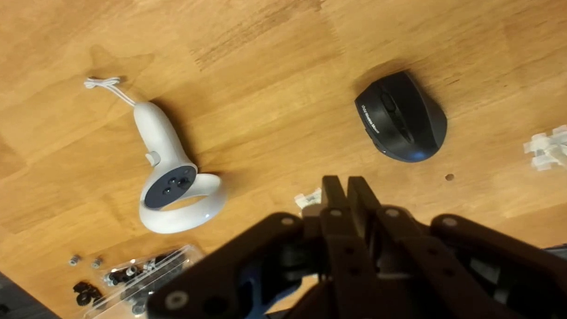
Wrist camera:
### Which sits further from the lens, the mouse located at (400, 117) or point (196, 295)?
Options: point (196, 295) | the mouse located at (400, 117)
the mouse located at (400, 117)

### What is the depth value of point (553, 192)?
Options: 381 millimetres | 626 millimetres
381 millimetres

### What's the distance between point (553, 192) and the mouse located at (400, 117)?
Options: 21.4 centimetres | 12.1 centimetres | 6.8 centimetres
21.4 centimetres

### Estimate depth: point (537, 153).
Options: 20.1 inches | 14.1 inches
14.1 inches

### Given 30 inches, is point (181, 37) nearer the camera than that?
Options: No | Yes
Yes

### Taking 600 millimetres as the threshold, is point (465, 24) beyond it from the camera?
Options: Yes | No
No

